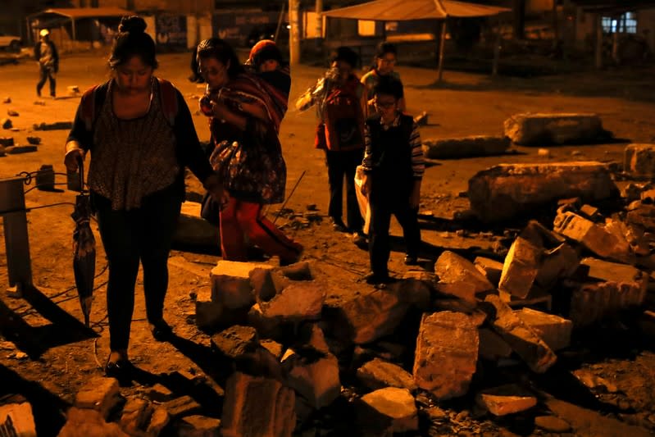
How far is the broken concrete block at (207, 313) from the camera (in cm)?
498.4
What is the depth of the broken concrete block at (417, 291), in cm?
494.5
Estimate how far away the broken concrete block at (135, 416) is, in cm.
375.6
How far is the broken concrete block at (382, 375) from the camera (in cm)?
440.2
